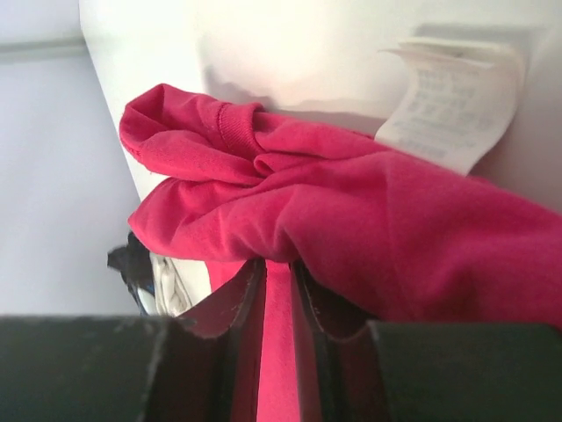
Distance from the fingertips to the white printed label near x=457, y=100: 9.0cm.
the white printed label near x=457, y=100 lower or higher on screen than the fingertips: Higher.
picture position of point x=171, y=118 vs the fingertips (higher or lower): Higher.
